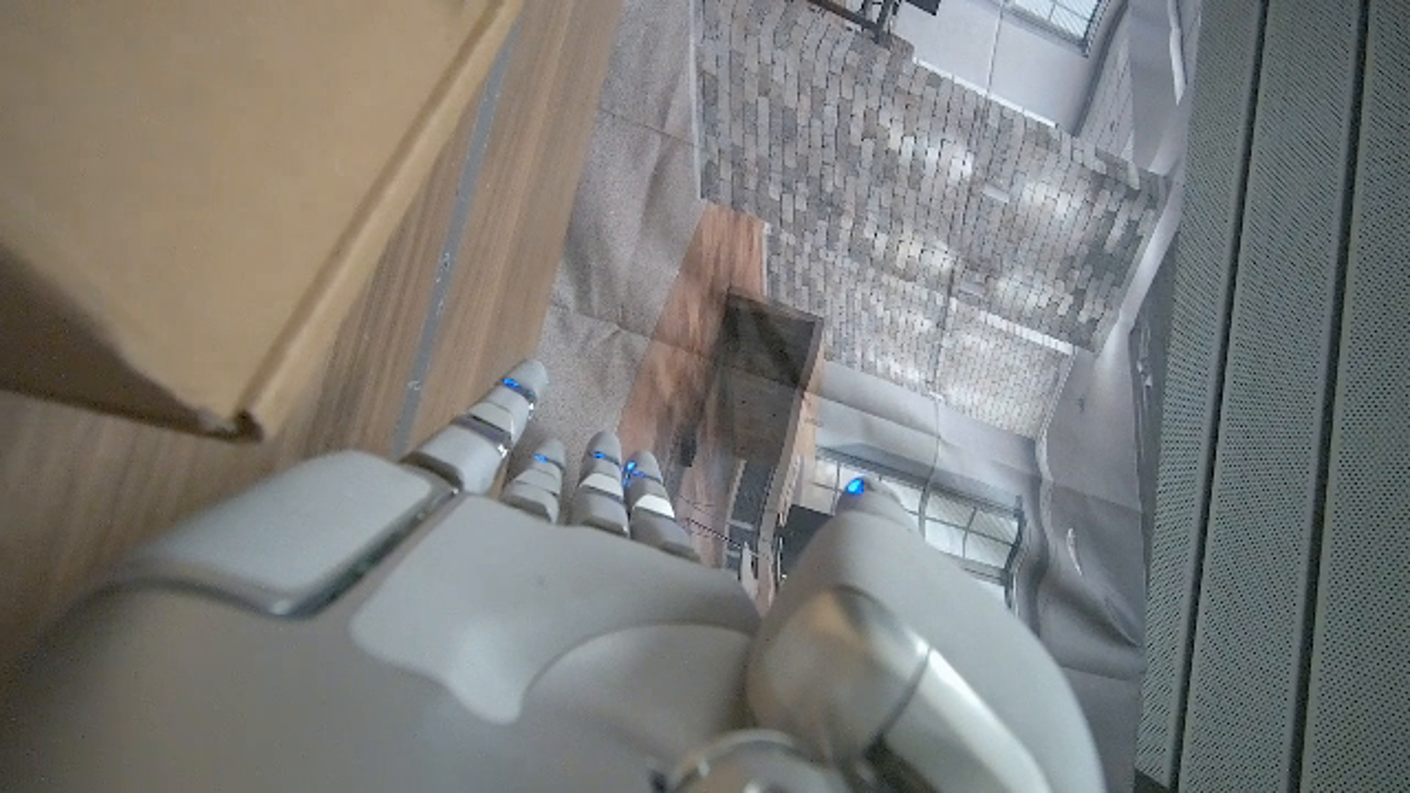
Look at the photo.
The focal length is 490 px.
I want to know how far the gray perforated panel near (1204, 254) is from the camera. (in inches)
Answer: 49.1
